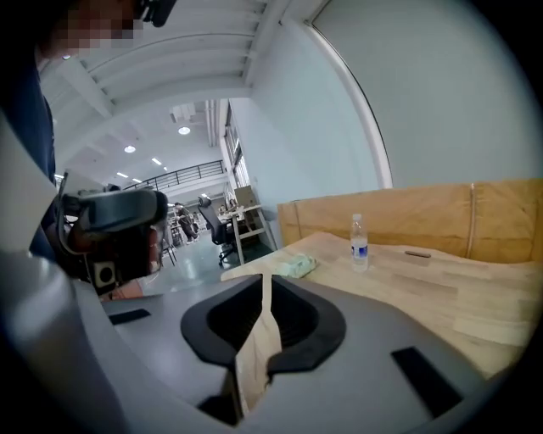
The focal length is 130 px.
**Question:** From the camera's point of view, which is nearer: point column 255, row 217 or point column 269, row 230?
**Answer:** point column 269, row 230

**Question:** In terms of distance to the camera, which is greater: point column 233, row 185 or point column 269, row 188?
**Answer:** Farther: point column 233, row 185

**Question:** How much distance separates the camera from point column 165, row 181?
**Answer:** 5.6 meters from the camera.

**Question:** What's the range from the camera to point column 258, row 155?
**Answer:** I'd say 2.0 meters.

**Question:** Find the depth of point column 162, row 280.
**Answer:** I'd estimate 1.9 meters.

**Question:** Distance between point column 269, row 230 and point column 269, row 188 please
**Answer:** About 0.6 meters.

